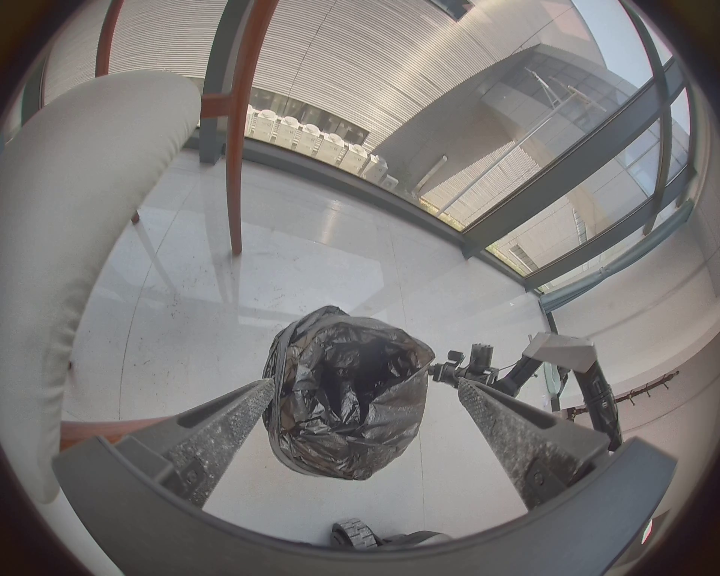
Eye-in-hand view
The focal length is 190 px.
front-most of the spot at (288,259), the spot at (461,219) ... The spot at (288,259).
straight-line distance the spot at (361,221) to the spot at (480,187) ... 0.71 meters.
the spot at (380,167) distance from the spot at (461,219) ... 0.65 meters.
